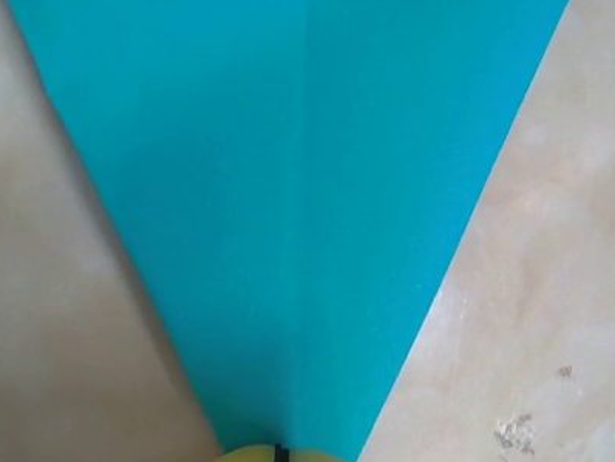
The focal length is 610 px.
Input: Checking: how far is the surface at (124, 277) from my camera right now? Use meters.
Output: 0.084
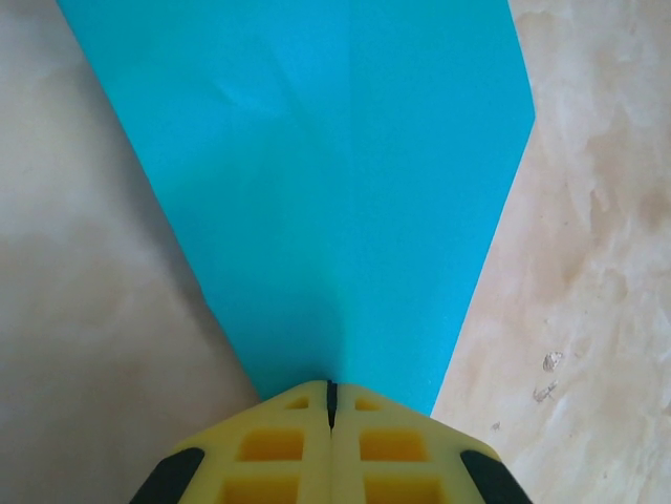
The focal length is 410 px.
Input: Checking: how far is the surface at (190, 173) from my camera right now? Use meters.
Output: 0.078
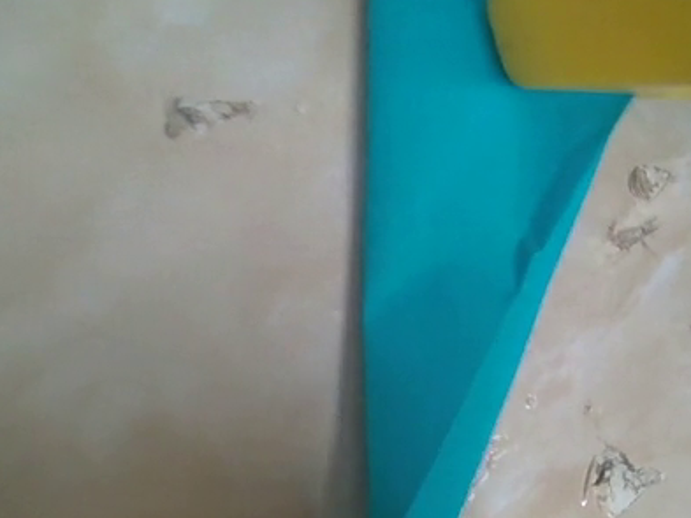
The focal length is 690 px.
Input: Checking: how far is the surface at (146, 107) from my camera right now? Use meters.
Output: 0.097
